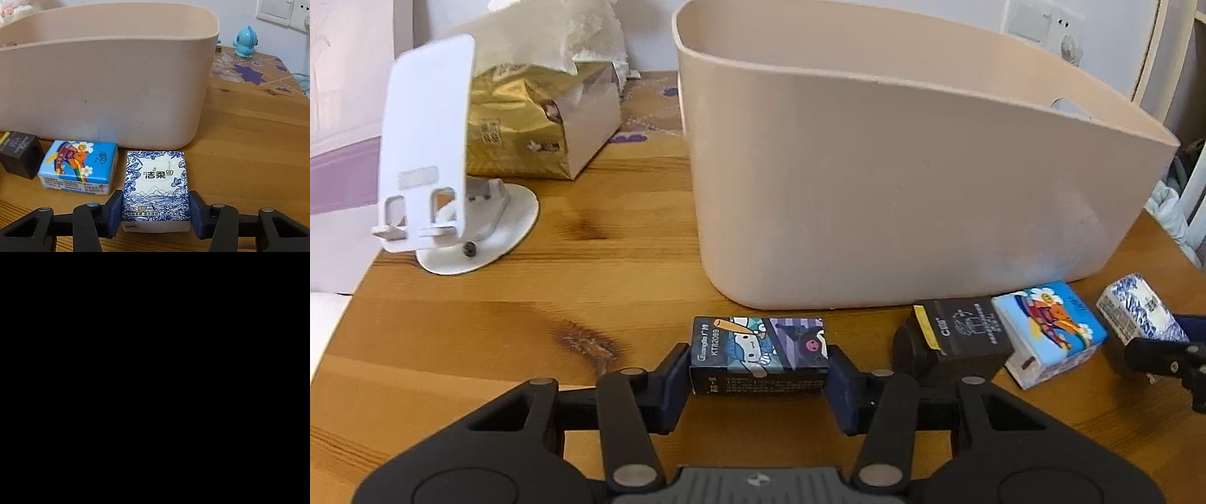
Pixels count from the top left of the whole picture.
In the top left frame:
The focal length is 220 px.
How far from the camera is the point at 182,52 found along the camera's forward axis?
13.8cm

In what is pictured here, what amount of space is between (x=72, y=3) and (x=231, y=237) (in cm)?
60.1

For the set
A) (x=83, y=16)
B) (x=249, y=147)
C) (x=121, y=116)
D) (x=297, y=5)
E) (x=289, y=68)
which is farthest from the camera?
(x=289, y=68)

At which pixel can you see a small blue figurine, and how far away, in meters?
(245, 42), 0.423 meters

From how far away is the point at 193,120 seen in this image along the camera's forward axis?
192 mm

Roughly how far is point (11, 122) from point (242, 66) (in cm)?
39.8

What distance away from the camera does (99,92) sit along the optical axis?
160 mm

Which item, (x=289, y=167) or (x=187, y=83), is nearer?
(x=187, y=83)

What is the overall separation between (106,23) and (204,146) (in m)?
0.24

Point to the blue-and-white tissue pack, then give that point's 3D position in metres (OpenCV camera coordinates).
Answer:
(157, 189), at (0.001, 0.039, 0.134)

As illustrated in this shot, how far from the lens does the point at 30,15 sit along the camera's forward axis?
29.8cm

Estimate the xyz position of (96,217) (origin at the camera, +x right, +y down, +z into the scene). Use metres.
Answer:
(-0.027, 0.042, 0.093)

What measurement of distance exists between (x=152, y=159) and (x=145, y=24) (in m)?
0.24

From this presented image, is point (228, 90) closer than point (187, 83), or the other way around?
point (187, 83)

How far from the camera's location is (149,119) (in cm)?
17.9

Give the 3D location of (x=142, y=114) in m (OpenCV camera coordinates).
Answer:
(-0.010, -0.009, 0.175)

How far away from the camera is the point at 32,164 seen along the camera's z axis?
0.624 feet

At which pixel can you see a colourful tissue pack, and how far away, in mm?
[80, 166], 178 mm

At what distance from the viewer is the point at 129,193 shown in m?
0.13

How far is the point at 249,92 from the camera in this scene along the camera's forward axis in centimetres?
32.3
